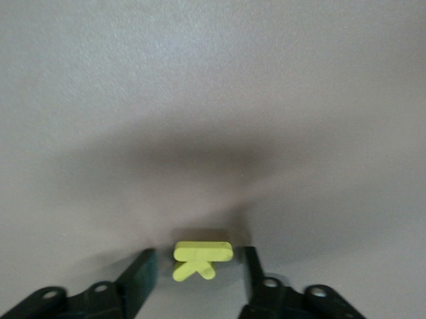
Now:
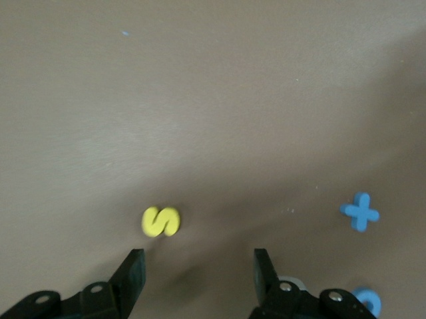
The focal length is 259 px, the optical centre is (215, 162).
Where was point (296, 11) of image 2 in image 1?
out of view
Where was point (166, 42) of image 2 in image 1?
out of view
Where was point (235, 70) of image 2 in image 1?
out of view
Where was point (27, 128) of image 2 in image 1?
out of view
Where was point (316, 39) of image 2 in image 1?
out of view
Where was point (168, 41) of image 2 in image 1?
out of view
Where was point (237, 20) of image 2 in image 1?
out of view
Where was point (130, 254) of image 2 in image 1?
on the gripper
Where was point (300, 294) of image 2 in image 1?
on the gripper
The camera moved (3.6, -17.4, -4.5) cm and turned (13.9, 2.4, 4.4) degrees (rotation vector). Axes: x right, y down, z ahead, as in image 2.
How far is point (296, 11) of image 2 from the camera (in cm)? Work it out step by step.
Same point in image 1: out of view, so can't triangulate
Depth by eye ~ 20.6 cm
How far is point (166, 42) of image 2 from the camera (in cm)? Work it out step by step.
Same point in image 1: out of view, so can't triangulate
Depth by eye ~ 18.9 cm
